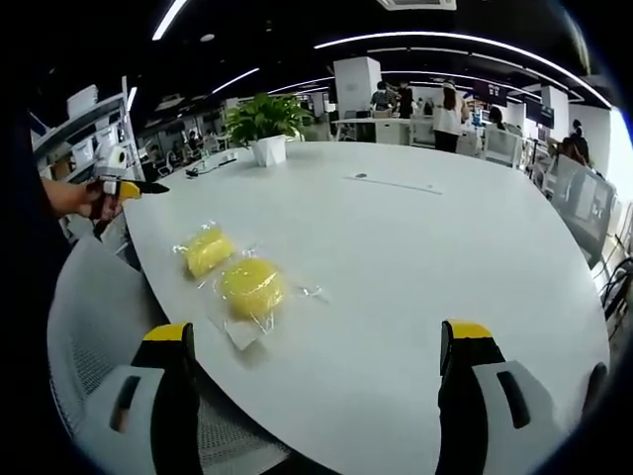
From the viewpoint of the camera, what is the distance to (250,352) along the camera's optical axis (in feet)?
0.638

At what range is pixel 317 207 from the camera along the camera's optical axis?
462 mm

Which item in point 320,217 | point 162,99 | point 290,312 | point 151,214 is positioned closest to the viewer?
point 290,312

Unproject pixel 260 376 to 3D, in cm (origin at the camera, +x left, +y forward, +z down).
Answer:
(5.9, 17.0, 14.6)

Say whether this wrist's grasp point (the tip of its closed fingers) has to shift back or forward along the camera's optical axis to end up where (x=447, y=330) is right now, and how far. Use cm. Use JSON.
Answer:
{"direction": "back", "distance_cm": 4.2}

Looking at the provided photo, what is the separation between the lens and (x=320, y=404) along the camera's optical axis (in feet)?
0.466

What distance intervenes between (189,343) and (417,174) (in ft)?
2.214

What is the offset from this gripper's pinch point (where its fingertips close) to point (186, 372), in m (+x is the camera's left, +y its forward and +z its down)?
(0.063, -0.072, -0.001)

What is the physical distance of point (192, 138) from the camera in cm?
484.9

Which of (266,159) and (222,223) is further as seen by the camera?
(266,159)

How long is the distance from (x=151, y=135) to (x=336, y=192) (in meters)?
6.353

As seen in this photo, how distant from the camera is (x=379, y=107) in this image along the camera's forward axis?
3392mm

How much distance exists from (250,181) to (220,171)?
1.280 ft

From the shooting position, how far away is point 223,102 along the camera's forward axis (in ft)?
16.894

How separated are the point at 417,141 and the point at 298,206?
300.8cm

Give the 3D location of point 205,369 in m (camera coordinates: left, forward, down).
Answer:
(0.127, 0.172, 0.154)

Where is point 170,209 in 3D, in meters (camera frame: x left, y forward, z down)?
(0.546, 0.628, -0.089)

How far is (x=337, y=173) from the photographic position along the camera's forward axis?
649 millimetres

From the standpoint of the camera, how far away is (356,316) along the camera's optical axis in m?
0.223

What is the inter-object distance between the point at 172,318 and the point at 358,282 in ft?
0.906

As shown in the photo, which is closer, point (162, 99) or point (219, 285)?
point (219, 285)

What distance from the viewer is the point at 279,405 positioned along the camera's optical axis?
0.467ft

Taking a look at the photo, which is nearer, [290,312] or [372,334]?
[372,334]

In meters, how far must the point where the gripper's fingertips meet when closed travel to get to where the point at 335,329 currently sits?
0.099

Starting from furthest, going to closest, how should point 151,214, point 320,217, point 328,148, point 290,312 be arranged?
point 328,148
point 151,214
point 320,217
point 290,312

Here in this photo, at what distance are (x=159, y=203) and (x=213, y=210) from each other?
0.465 meters

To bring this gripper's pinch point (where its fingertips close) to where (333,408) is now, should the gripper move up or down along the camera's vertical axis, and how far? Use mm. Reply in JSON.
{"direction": "down", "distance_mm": 101}
